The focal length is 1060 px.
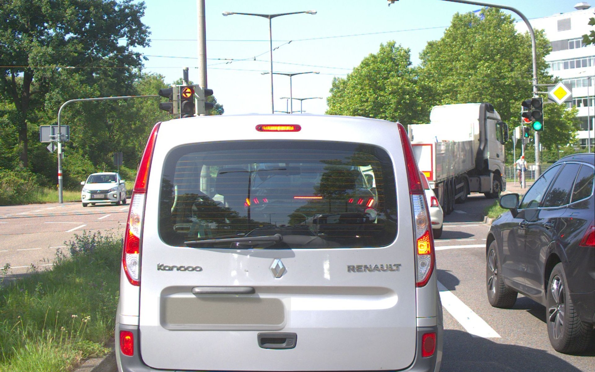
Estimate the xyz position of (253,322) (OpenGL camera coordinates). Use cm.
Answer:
(-21, -70, -531)

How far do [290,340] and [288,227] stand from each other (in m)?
0.90

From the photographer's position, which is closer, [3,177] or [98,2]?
[3,177]

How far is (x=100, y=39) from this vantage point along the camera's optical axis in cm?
7405

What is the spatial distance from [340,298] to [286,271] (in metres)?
0.31

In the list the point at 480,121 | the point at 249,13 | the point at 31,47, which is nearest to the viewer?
the point at 480,121

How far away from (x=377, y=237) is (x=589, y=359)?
3264mm

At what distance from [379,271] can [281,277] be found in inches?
20.4

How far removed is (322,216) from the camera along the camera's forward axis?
5.29 metres

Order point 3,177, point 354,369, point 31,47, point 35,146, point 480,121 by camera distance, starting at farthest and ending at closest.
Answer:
point 35,146
point 31,47
point 3,177
point 480,121
point 354,369

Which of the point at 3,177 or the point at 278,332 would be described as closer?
the point at 278,332

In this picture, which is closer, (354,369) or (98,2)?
(354,369)

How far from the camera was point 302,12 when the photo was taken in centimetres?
5982

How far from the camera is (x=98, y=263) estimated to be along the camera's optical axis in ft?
44.1

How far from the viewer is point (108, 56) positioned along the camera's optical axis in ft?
254

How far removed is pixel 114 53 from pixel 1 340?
67.1 meters

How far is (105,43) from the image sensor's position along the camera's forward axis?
73.9 meters

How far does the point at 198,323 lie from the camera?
5375 millimetres

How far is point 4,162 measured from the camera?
58218 millimetres

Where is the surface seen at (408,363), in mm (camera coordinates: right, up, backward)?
(569, -904, -5331)

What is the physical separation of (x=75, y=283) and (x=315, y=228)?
21.5 ft

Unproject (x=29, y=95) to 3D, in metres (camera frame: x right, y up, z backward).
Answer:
(-18.95, 6.15, -75.64)

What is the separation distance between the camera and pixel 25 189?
57126mm
